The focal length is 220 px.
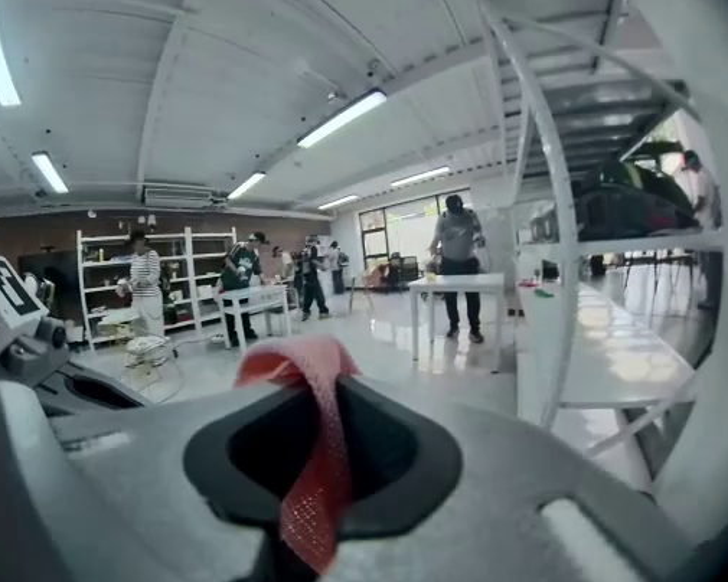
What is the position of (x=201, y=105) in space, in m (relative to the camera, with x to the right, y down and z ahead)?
(-1.704, -1.985, 1.430)

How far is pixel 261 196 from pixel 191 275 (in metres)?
2.466

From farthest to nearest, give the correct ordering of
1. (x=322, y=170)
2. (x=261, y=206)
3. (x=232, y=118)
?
(x=261, y=206) → (x=322, y=170) → (x=232, y=118)

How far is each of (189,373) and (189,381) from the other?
7.04 inches

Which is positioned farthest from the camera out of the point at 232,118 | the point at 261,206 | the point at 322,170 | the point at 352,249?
the point at 352,249

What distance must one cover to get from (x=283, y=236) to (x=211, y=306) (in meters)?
2.501

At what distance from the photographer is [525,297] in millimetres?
1590

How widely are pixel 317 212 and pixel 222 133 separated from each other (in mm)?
3397

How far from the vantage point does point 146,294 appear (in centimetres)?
175.7

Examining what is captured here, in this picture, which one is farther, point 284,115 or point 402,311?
point 402,311

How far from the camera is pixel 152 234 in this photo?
269.2 centimetres

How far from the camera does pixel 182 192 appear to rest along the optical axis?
117.37 inches

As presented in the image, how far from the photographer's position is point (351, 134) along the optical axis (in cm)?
279.3

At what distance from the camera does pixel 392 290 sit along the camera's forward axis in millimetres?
5970

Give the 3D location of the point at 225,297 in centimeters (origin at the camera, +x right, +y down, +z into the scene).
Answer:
(-162.0, 10.8, 224.7)

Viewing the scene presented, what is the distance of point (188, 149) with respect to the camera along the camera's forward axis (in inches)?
81.07

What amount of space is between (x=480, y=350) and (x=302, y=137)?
10.245 ft

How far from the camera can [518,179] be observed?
108.8cm

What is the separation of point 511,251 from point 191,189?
6.633 m

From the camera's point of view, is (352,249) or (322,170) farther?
(352,249)

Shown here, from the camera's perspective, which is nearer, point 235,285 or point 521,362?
point 521,362

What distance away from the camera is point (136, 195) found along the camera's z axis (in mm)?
2449

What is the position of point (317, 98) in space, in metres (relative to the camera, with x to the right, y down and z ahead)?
(-0.461, -2.187, 1.876)
